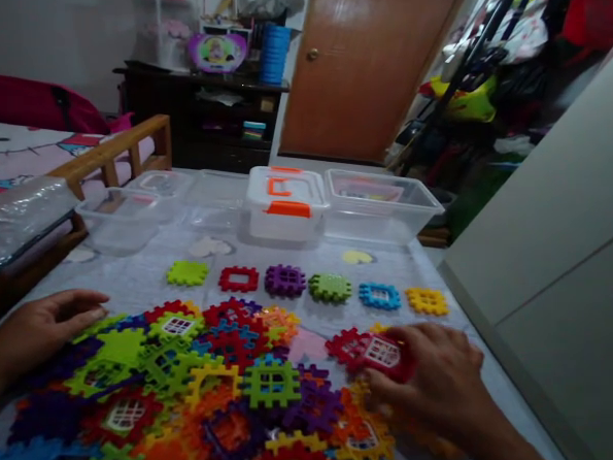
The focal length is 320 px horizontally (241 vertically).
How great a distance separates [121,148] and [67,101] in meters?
0.588

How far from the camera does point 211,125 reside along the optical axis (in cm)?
185.6

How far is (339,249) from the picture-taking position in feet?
1.971

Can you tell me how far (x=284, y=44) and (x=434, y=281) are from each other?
1826 millimetres

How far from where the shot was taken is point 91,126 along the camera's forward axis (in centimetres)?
111.1

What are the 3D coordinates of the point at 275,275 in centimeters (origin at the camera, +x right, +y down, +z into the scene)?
(-4.6, 8.7, 46.7)

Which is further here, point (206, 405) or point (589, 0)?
point (589, 0)

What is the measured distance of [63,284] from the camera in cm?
40.3

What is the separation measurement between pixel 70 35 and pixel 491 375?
9.833 ft

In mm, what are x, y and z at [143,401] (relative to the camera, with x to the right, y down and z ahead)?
(-151, 211, 293)

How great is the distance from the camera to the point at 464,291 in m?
1.308

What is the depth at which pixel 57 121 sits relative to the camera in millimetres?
1019

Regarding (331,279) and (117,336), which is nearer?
(117,336)

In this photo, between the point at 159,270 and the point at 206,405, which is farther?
the point at 159,270

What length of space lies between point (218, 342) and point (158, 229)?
0.308 metres

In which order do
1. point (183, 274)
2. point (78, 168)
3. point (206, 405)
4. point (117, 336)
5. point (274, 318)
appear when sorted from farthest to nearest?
point (78, 168) > point (183, 274) > point (274, 318) > point (117, 336) > point (206, 405)

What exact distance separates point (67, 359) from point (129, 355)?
2.22 inches

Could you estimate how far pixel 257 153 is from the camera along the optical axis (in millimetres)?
1885

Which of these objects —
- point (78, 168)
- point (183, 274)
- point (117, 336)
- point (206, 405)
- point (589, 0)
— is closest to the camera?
point (206, 405)

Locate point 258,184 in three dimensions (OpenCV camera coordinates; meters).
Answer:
(-0.088, -0.111, 0.573)

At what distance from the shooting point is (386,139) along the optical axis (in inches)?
106.30

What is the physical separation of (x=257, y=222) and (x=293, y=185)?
12.0 centimetres

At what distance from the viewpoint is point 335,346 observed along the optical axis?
1.355ft
